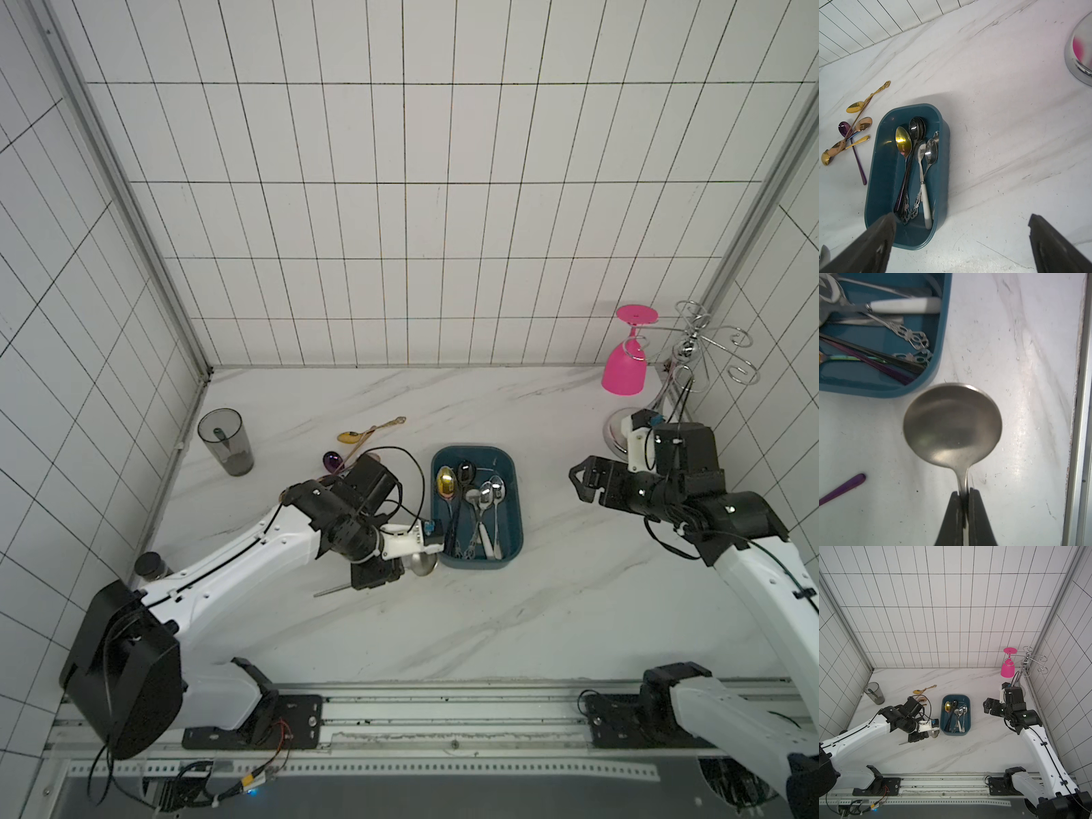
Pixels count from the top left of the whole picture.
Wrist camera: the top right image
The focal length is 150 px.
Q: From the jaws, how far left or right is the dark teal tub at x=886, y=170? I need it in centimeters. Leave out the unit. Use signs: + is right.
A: -17.2
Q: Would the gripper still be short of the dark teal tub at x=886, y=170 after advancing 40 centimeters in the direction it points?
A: no
